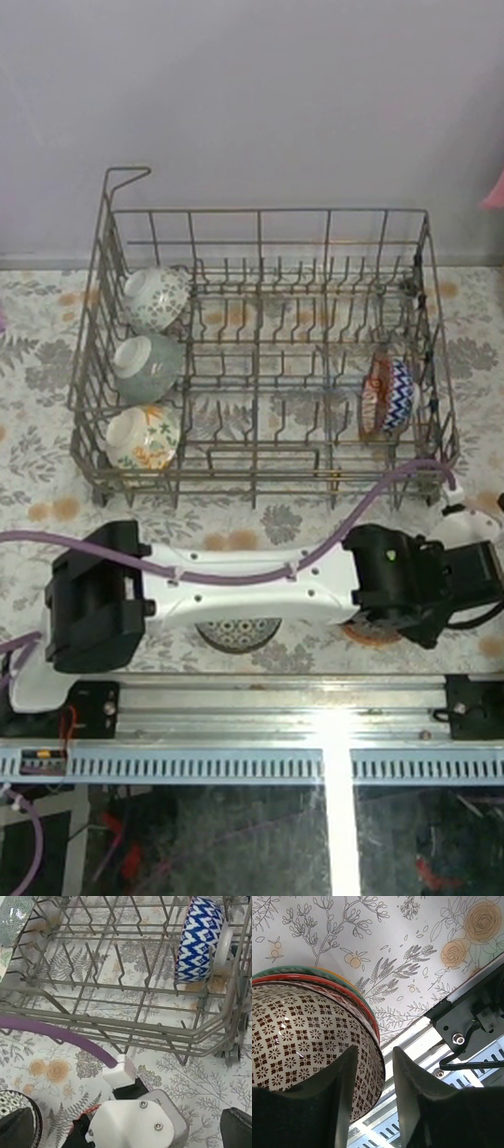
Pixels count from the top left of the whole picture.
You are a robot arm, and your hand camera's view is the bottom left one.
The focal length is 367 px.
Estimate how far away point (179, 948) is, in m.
0.434
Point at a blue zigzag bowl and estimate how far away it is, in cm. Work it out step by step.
Pixel: (199, 939)
Endpoints: (190, 982), (210, 899)
Size in the image = sqrt((210 - 190)^2 + (982 - 899)^2) = 85 px
Actual size: about 9.9 cm
Depth = focal length * actual size / size in the image = 367 * 9.9 / 85 = 42.7 cm
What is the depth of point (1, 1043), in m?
0.650
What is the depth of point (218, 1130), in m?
0.469
